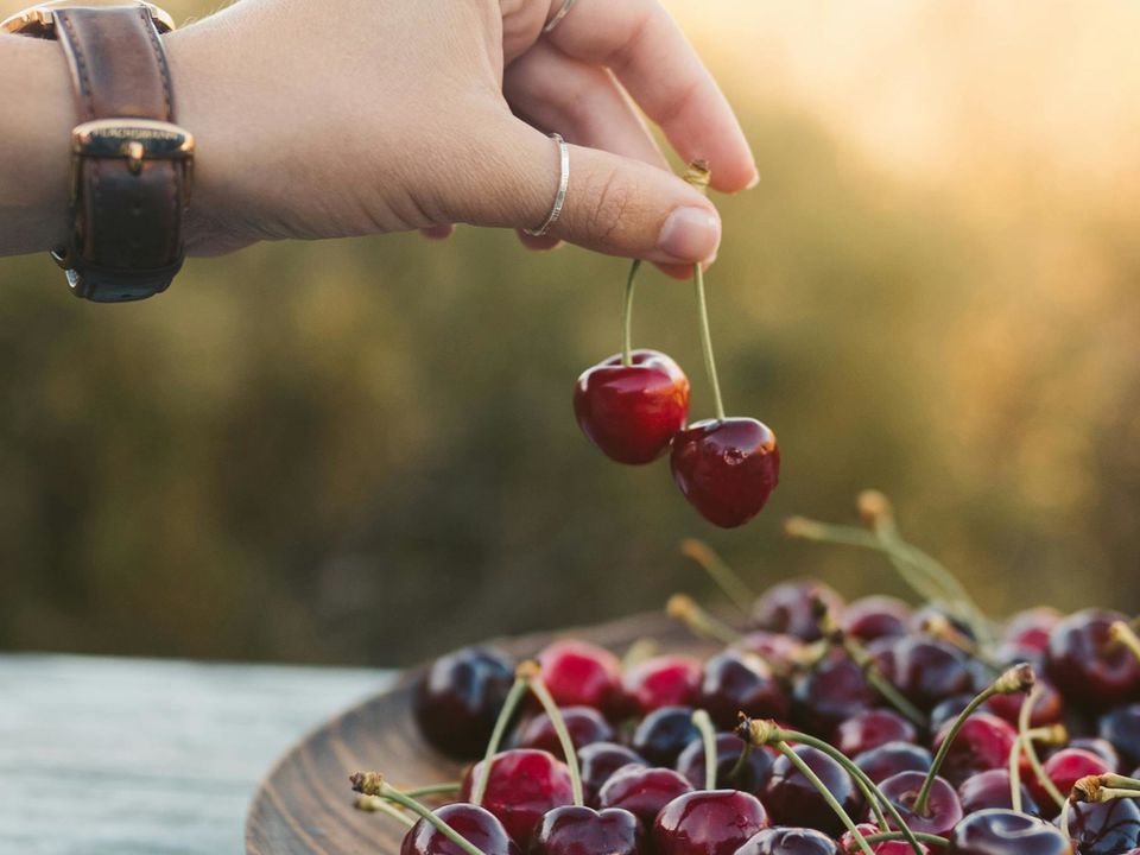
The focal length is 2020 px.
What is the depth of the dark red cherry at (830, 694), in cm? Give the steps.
Edges: (799, 724), (865, 677)
True size: about 1.8 cm
Size in pixels = sqrt((865 - 799)^2 + (724 - 677)^2) = 81 px
Distance = focal length * true size / size in pixels = 2020 * 1.8 / 81 = 44.9 cm
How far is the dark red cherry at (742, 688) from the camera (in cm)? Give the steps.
Edges: (698, 698), (786, 699)
True size: about 2.0 cm
Size in pixels = sqrt((786 - 698)^2 + (699 - 698)^2) = 88 px
Distance = focal length * true size / size in pixels = 2020 * 2.0 / 88 = 45.9 cm
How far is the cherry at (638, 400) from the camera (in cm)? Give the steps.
Edges: (572, 406), (689, 406)
True size: about 2.5 cm
Size in pixels = 689 - 572 = 117 px
Distance = focal length * true size / size in pixels = 2020 * 2.5 / 117 = 43.2 cm
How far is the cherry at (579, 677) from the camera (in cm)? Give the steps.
Edges: (540, 673), (620, 673)
True size: about 2.0 cm
Size in pixels = 620 - 540 = 80 px
Distance = focal length * true size / size in pixels = 2020 * 2.0 / 80 = 50.5 cm
